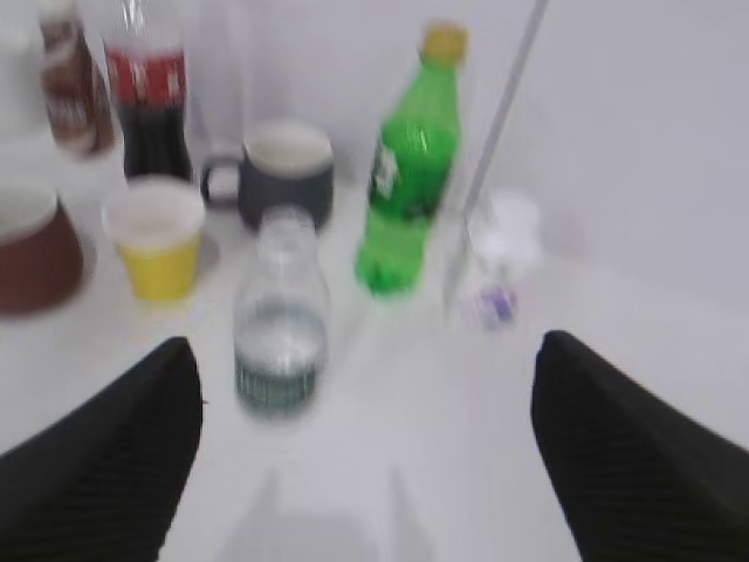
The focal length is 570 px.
(1) To make the cup bump the bottle seen at [419, 139] by a sideways shove, should the shove go rightward or leftward, as the camera sees it?
Solution: Rightward.
(2) Tap the bottle seen at [419, 139] on its side farthest from the cup. Does it scoot right or left as the camera sees it?
Solution: Left.
